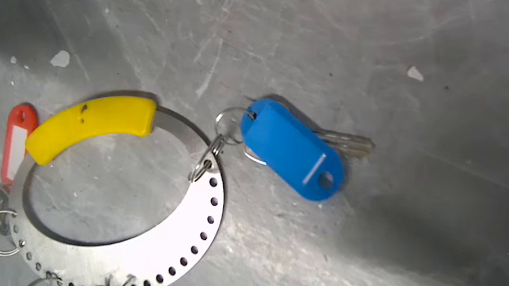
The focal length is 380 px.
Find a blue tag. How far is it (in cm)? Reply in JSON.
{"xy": [281, 140], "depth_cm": 15.4}
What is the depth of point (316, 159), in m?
0.149
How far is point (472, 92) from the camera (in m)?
0.135
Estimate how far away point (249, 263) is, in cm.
16.5
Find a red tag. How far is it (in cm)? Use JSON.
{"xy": [22, 121], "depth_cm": 21.3}
